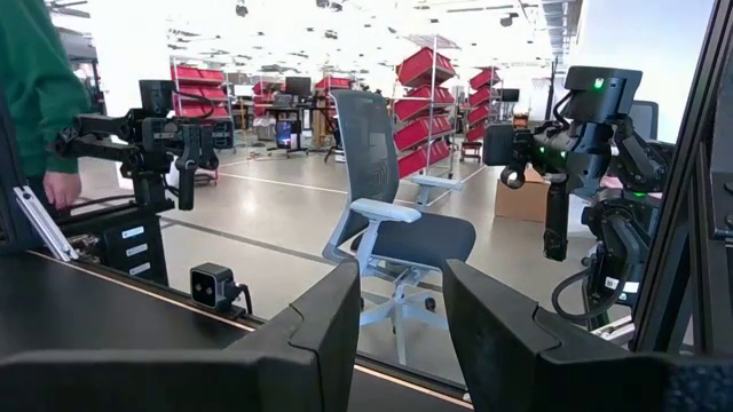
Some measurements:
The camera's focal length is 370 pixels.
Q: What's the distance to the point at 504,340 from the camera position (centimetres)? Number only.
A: 6.8
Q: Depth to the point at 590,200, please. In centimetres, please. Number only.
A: 48.3
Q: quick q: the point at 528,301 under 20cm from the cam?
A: Yes
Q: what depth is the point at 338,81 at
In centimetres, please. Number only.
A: 507.2
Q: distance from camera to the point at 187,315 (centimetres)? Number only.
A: 44.1
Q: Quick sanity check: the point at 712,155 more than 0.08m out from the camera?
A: Yes
